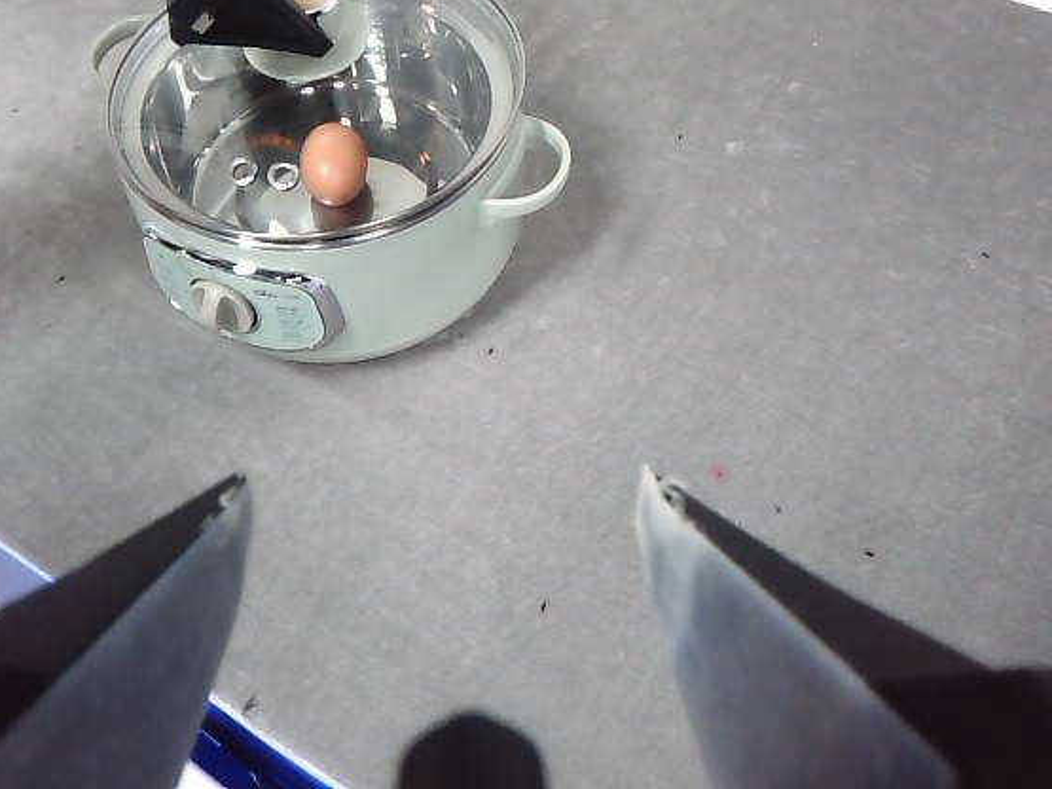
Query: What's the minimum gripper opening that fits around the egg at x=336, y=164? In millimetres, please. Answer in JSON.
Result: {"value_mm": 40}
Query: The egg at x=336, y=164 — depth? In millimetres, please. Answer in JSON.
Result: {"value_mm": 516}
